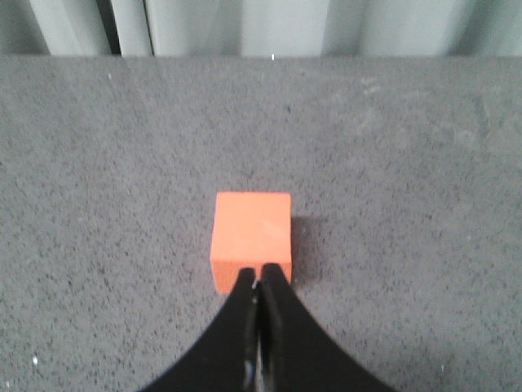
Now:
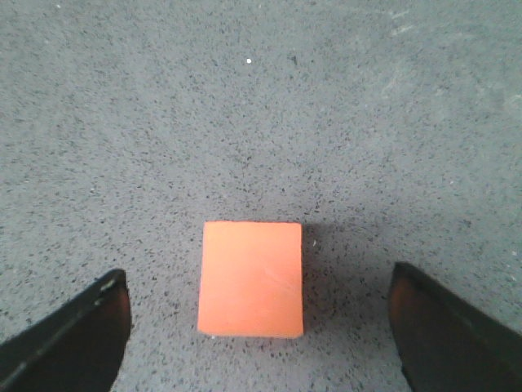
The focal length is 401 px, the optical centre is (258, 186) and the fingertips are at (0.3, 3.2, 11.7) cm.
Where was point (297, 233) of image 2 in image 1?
[287, 200]
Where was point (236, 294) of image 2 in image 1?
[240, 237]
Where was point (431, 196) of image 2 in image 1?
[398, 198]
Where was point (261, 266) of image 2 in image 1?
[260, 220]
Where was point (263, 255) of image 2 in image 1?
[261, 213]
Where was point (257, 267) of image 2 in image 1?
[256, 221]
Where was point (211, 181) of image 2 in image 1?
[222, 188]
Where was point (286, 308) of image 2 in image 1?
[278, 246]
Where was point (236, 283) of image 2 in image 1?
[240, 230]
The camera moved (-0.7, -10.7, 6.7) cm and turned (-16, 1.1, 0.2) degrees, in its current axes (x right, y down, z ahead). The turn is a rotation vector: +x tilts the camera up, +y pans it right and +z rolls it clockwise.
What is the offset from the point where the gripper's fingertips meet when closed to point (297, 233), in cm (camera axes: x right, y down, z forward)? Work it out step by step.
Same point in image 1: (287, 200)
Lens distortion: small
Without the rotation = (287, 200) rotated by (16, -1.1, -0.2) degrees = (280, 86)
Parallax in y = 86 - 233 = -147 px
Pixels from centre = 86 - 186 = -100 px
Depth = (focal length · move down - pixels from centre · move ahead) / parallax = (401 · (-10.7) - (-100) · 6.7) / (-147) = (-4290.7 - (-670)) / (-147) = -3620.7 / (-147) = 24.6 cm
Right of the camera = (x - centre x) · depth / focal length = (297 - 258) · 24.6 / 401 = 2.4 cm
Down from the camera = (y - centre y) · depth / focal length = (233 - 186) · 24.6 / 401 = 2.9 cm
Offset = (right, down, depth) - fingertips = (2.4, 2.9, 24.6) - (0.3, 3.2, 11.7) = (2.1, -0.3, 12.9) cm
Between the fingers? no
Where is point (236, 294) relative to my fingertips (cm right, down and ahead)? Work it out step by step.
Same point in image 1: (240, 237)
Lens distortion: small
Without the rotation = (240, 237) rotated by (16, -1.1, -0.2) degrees = (232, 124)
Parallax in y = 124 - 294 = -170 px
Pixels from centre = 124 - 186 = -62 px
Depth = (focal length · move down - pixels from centre · move ahead) / parallax = (401 · (-10.7) - (-62) · 6.7) / (-170) = (-4290.7 - (-415.4)) / (-170) = -3875.3 / (-170) = 22.8 cm
Right of the camera = (x - centre x) · depth / focal length = (236 - 258) · 22.8 / 401 = -1.3 cm
Down from the camera = (y - centre y) · depth / focal length = (294 - 186) · 22.8 / 401 = 6.1 cm
Offset = (right, down, depth) - fingertips = (-1.3, 6.1, 22.8) - (0.3, 3.2, 11.7) = (-1.6, 2.9, 11.1) cm
Between the fingers? no
